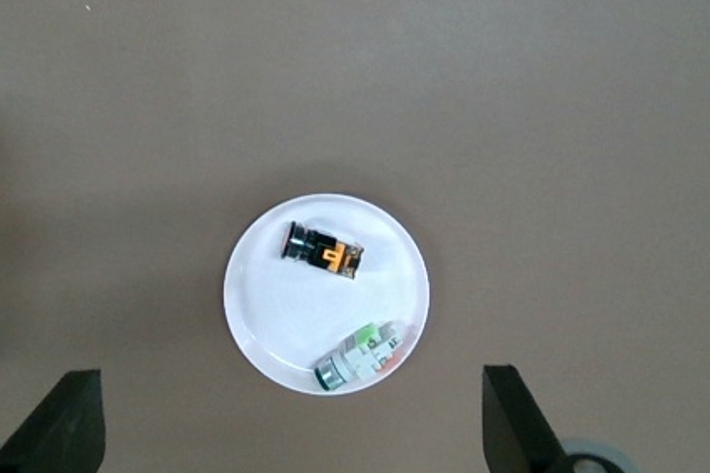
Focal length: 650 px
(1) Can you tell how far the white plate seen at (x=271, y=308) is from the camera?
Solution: Around 59 cm
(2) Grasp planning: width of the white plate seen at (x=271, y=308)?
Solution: Around 19 cm
